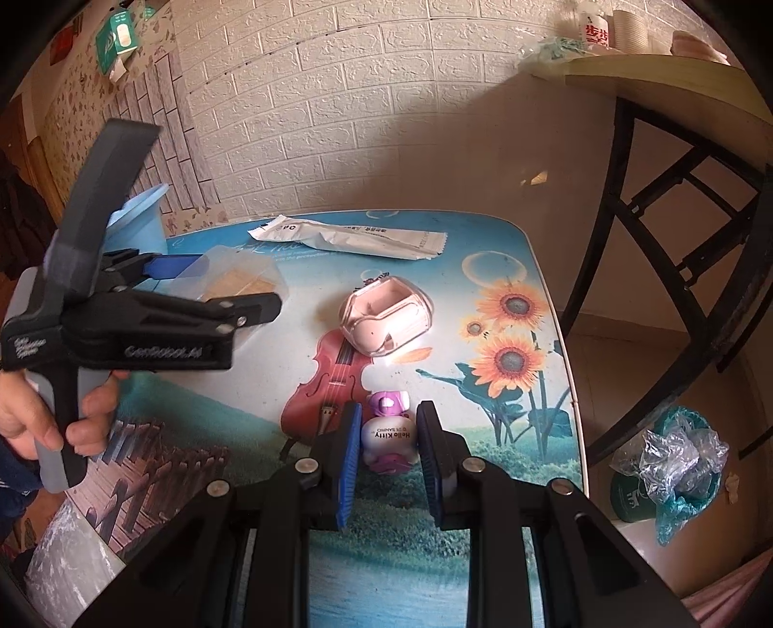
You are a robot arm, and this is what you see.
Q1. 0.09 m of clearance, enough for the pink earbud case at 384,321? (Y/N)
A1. Y

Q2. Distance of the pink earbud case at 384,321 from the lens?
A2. That's 14.1 cm.

